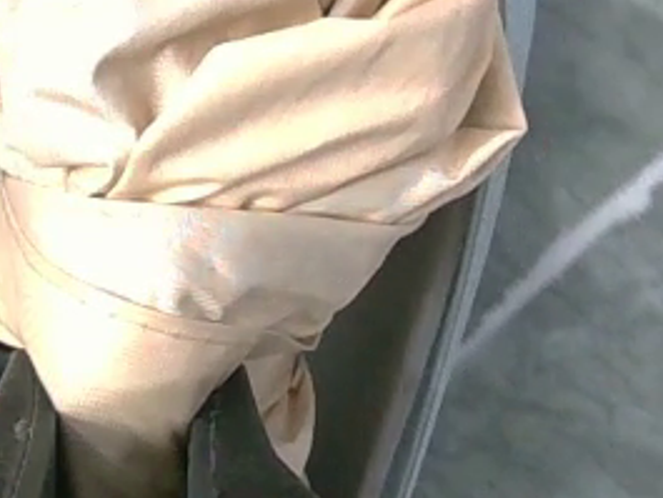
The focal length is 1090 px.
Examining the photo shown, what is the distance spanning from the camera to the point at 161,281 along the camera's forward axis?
0.108m

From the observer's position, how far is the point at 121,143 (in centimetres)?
10.3

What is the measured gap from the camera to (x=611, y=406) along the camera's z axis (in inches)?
7.64

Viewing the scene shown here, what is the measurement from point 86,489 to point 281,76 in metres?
0.051

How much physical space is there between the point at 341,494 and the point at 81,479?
92mm

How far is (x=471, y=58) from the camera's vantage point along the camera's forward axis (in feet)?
0.370

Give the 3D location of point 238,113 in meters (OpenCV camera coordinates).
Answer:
(-0.009, -0.013, 0.103)

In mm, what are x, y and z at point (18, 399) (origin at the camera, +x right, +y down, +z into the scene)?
(-35, 17, 117)

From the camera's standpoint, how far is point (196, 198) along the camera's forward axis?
4.17 inches

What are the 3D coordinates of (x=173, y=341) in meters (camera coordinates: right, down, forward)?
(-0.017, 0.010, 0.112)

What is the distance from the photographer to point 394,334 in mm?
192

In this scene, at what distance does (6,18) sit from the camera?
105 mm

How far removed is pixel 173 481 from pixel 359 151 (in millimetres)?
41

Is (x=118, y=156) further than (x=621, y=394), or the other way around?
(x=621, y=394)

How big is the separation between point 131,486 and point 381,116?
1.90 inches

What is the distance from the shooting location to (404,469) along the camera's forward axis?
0.200 metres

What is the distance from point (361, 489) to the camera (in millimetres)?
200

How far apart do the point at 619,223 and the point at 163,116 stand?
0.107 metres
